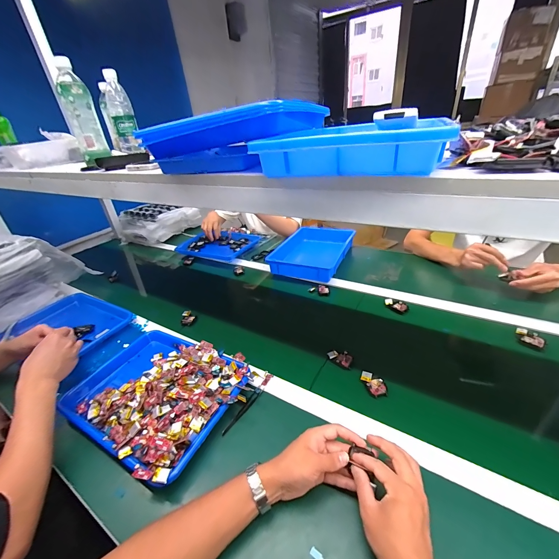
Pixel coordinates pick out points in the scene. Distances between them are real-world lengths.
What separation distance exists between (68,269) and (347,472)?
3.918 feet

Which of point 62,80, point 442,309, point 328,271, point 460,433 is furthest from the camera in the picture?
point 328,271

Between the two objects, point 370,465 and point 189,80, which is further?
point 189,80

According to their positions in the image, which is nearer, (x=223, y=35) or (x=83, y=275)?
(x=83, y=275)

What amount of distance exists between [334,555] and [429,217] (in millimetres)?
426

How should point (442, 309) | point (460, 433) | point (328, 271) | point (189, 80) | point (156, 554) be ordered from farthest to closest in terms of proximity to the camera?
point (189, 80)
point (328, 271)
point (442, 309)
point (460, 433)
point (156, 554)

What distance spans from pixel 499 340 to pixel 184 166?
76.5 cm

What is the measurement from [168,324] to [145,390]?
73.0 centimetres

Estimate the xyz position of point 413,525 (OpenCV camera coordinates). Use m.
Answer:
(0.147, 0.269, 0.298)

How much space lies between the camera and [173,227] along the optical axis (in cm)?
133.6

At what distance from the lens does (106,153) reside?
673 millimetres

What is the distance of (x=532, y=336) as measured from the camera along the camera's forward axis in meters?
0.598

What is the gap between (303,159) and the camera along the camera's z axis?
1.034ft

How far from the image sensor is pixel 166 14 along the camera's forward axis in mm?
1799

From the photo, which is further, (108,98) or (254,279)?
(254,279)

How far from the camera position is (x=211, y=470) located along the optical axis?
46.0 cm

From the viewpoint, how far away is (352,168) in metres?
0.299

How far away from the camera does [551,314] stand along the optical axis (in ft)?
2.646

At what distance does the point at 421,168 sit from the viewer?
0.896 feet

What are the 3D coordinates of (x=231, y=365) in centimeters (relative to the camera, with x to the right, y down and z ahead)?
(-10.3, 18.3, 57.8)

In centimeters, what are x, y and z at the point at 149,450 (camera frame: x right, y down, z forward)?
(-20.6, 27.0, 42.9)

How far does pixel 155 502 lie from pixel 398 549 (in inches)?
14.62

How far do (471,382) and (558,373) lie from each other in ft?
0.931
